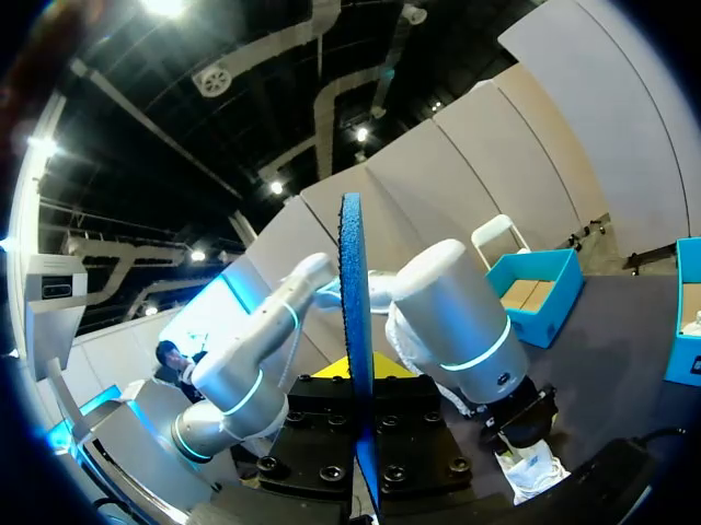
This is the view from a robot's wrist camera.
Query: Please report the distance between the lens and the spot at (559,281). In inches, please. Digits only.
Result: 19.1
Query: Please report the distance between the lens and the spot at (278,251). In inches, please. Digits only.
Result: 71.9
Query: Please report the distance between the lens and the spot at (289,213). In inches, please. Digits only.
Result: 67.3
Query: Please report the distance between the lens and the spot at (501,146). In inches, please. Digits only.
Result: 65.2
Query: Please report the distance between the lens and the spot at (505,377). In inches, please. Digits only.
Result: 7.8
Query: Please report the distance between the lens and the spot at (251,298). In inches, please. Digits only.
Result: 74.1
